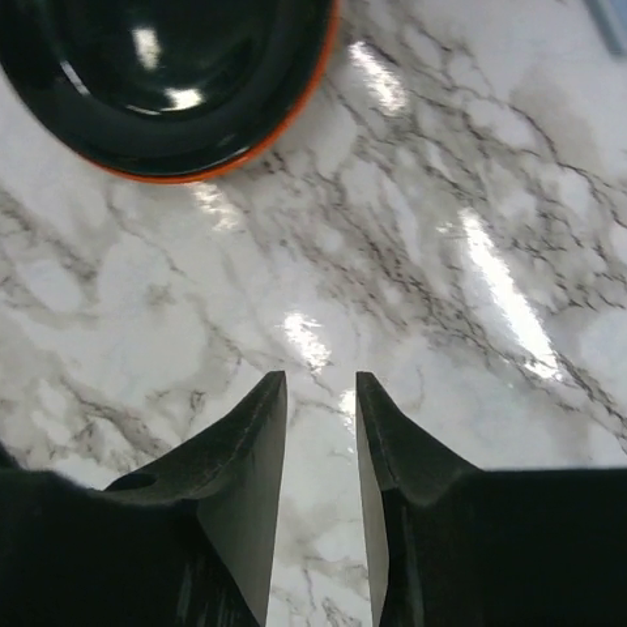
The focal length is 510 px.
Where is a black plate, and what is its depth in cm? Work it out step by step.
Position in the image: (163, 90)
Edge pixels: (17, 90), (311, 90)
Size in the image = 311 - 17 = 294 px
Real size ≈ 12.7 cm
Distance from the camera = focal length * real size / size in the image = 510 * 12.7 / 294 = 22.0 cm
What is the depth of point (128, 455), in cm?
29.9
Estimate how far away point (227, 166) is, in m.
0.22
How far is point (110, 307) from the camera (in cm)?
27.7
